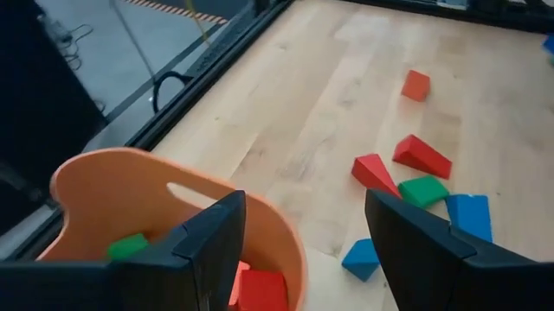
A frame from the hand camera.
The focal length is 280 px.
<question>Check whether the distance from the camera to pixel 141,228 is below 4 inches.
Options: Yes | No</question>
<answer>No</answer>
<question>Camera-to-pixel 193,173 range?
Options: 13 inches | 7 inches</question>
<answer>7 inches</answer>
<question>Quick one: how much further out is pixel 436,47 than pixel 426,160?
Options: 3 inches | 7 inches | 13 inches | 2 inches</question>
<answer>7 inches</answer>
